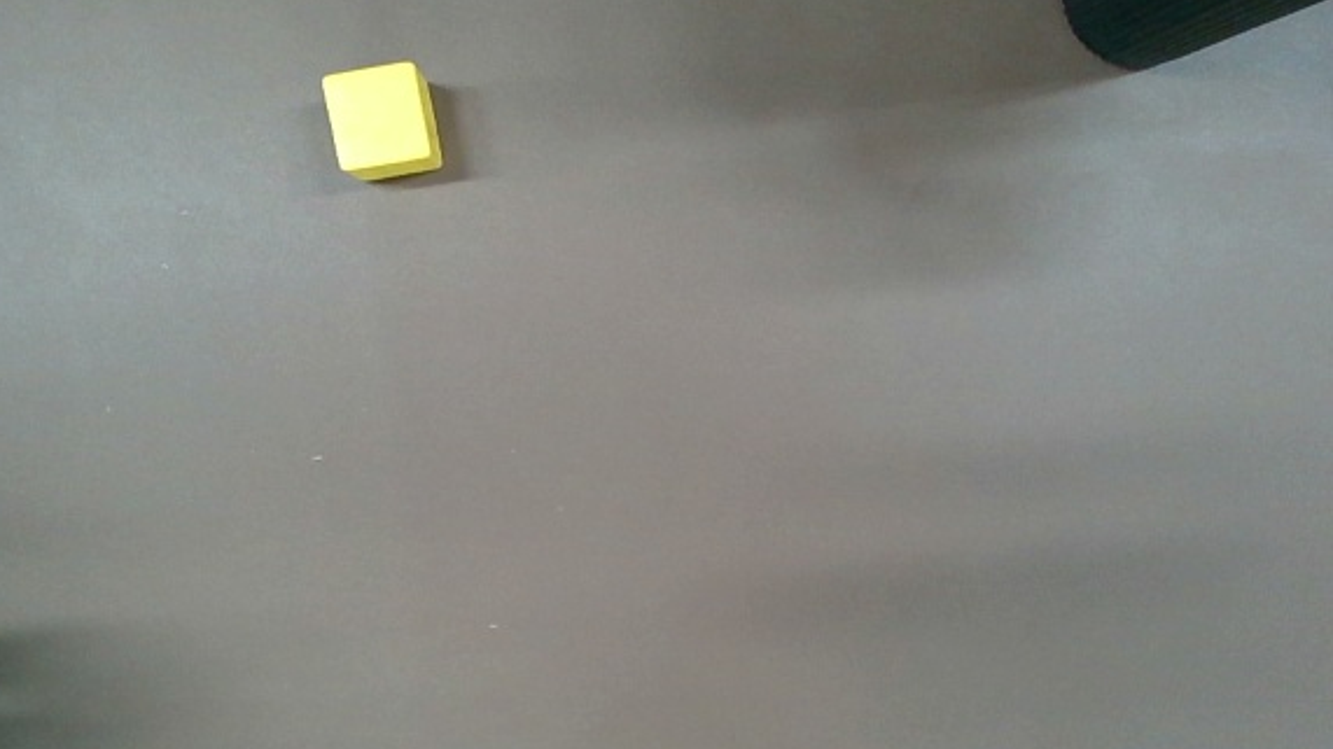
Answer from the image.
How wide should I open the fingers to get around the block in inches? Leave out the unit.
2.2
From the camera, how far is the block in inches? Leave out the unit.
18.6
